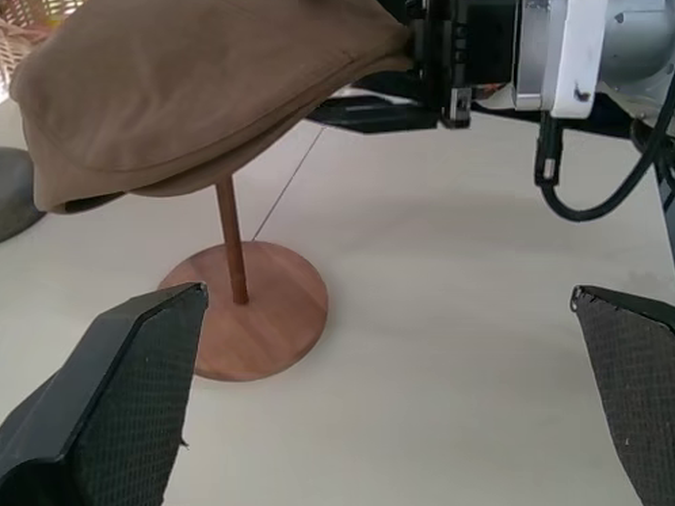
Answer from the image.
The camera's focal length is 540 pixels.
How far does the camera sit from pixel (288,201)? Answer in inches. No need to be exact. 20
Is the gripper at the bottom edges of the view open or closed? The gripper is open, with its two jaws well apart.
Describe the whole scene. Two dark, textured gripper fingers frame the lower corners of the view over a pale surface. Above them, a second robot arm with a black gripper reaches in from the right to a brown cap, which is over a wooden stand with a round base. Part of a woven basket and a dark grey object can be seen at the left edge.
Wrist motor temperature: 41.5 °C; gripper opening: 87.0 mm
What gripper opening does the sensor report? The reported gripper opening is 87.0 mm.
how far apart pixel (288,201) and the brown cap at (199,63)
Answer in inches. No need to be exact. 11
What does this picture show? A robot's wrist view shows a brown cap held by another gripper near a round wooden stand on a pale surface.
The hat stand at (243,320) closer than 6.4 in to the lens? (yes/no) No
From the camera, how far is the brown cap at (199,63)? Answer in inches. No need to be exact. 10
